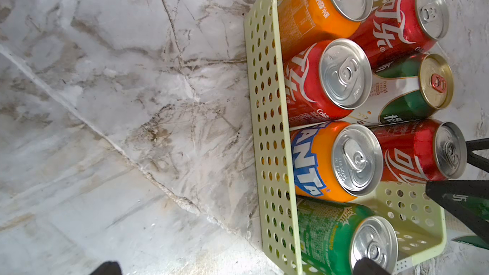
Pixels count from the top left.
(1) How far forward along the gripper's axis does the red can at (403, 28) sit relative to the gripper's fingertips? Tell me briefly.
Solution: Around 8.0 inches forward.
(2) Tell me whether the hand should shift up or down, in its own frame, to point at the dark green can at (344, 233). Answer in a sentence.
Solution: For pointing at the dark green can at (344, 233), the required vertical shift in gripper coordinates is down.
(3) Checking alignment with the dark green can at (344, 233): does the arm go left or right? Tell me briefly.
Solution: right
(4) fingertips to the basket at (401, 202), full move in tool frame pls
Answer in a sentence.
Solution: Measured from the fingertips in gripper coordinates, the basket at (401, 202) lies 8.6 inches to the right, 5.1 inches down and 7.3 inches forward.
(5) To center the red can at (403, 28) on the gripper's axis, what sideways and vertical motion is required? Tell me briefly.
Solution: Approximately 6.7 inches to the right and 2.7 inches up.
